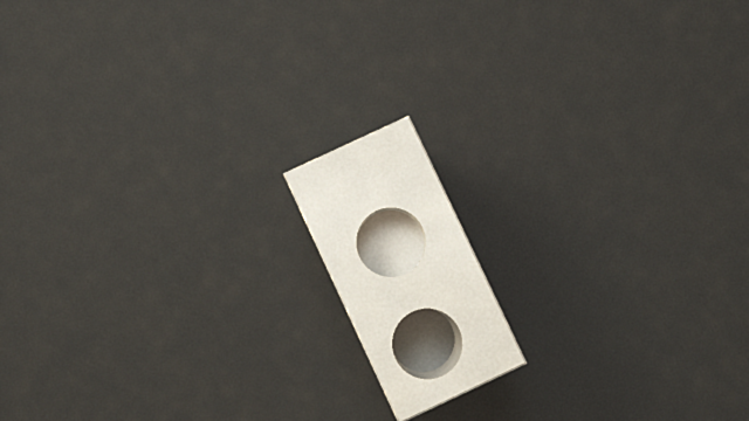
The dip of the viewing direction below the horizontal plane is 85°.
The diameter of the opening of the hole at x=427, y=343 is 0.017 meters.
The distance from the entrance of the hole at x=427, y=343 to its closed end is 0.023 meters.
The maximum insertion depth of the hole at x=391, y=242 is 0.008 meters.
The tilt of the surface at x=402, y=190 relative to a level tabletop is 0°.
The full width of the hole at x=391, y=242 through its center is 0.017 meters.
